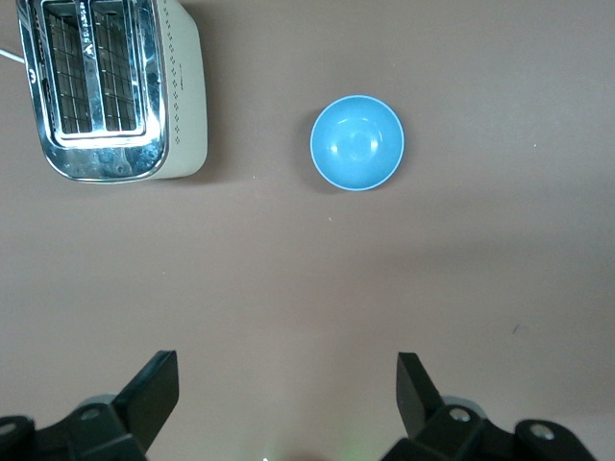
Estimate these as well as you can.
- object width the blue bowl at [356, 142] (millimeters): 138
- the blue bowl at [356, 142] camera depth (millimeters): 569
